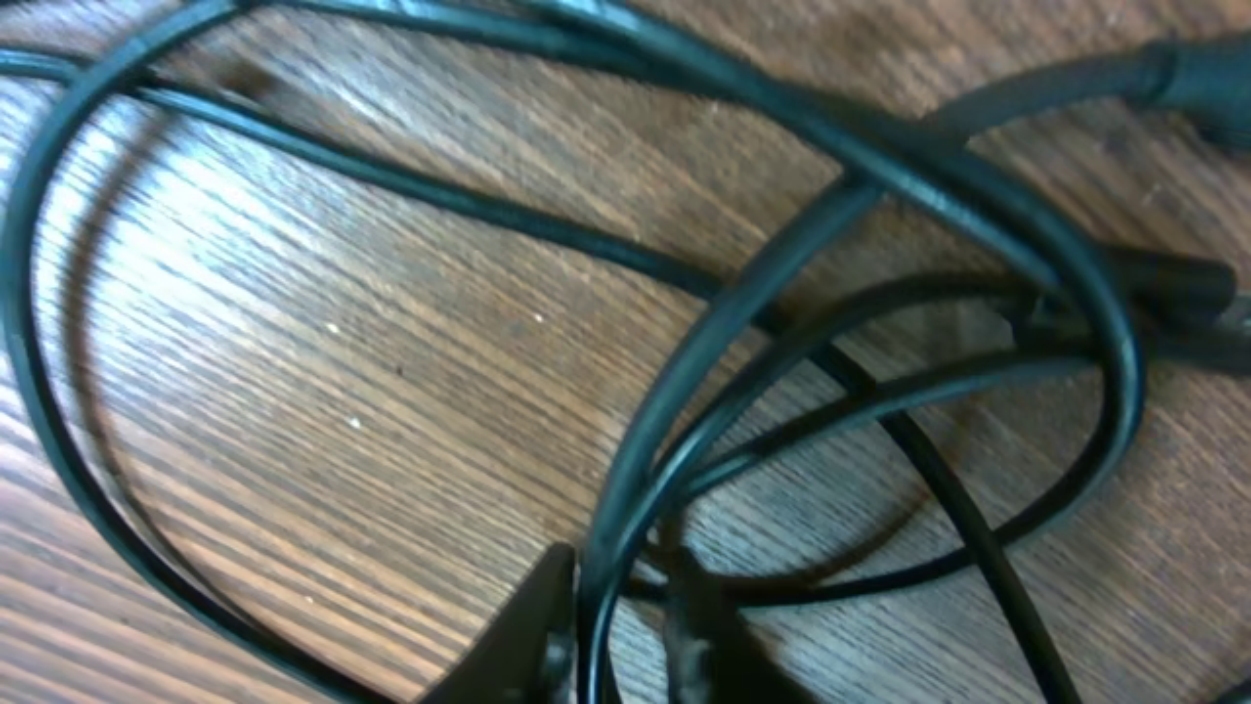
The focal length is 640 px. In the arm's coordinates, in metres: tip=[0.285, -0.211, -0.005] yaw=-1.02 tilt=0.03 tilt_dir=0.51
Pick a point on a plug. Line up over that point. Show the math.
Plug: at (1205, 88)
Spot straight below the gripper: (621, 573)
Offset right in the image ≈ 0.064 m
Offset up in the image ≈ 0.068 m
Image right, in the arm's axes = (cos(yaw), sin(yaw)) = (cos(-1.02), sin(-1.02)) = (0.523, -0.852)
Image up, in the arm's axes = (-sin(yaw), cos(yaw)) = (0.852, 0.523)
Move = offset right × image right + offset up × image up = 0.064 × (0.523, -0.852) + 0.068 × (0.852, 0.523) = (0.091, -0.019) m
New position = tip + move = (0.285, -0.211) + (0.091, -0.019) = (0.376, -0.230) m
Distance to move = √(0.091² + (-0.019)²) = 0.093 m
Lined up to begin with (within 0.02 m)? 0.093 ≥ 0.02, so no
